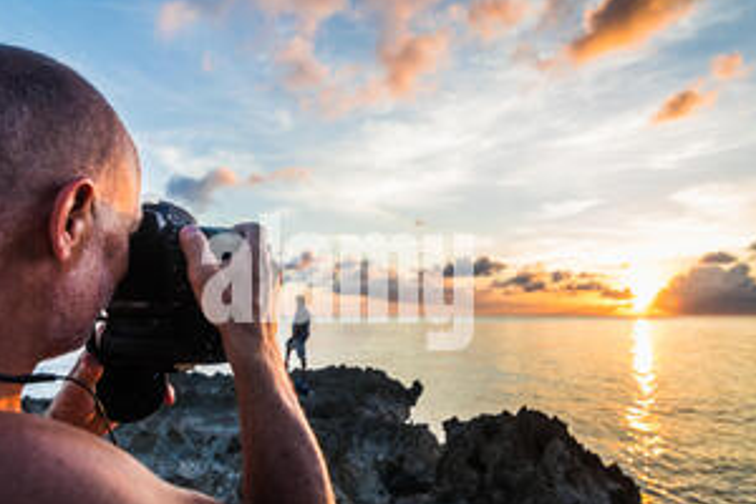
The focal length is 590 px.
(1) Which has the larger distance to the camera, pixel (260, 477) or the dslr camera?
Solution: The dslr camera
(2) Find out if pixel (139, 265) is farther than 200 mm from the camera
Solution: Yep
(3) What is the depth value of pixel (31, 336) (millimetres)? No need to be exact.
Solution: 375 mm
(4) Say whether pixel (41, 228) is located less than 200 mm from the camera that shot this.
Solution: Nope
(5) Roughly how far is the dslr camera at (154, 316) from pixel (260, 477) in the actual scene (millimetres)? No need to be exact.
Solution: 188 mm
